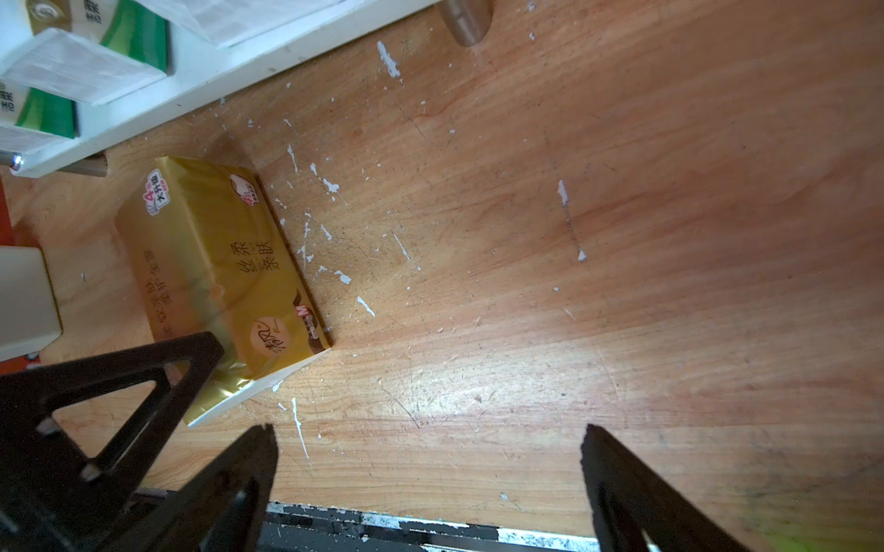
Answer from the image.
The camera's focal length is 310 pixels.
Q1. Lateral offset, tool tip to the gold box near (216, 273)? Reply in plain English.
A1. 5.5 inches to the left, approximately.

Q2. How far must you still advance to be level with the gold box? Reply in plain English.
A2. It's 4.5 inches.

